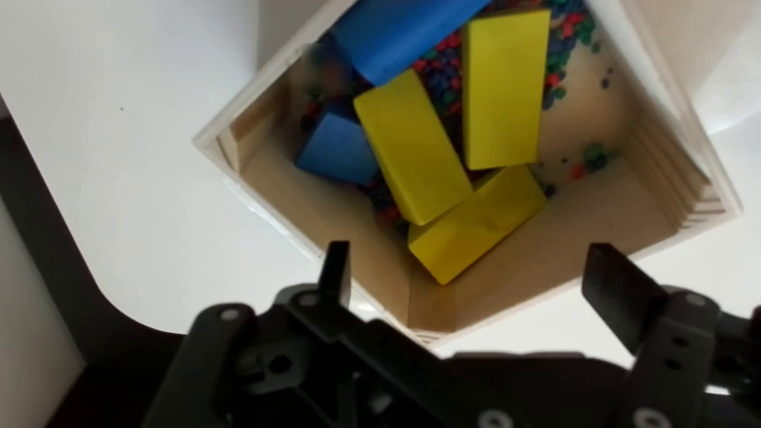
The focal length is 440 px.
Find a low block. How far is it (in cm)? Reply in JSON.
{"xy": [479, 228], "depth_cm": 22.5}
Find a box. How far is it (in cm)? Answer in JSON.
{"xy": [624, 207], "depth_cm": 18.3}
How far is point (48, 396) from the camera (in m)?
0.795
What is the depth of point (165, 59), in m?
0.206
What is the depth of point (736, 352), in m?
0.111
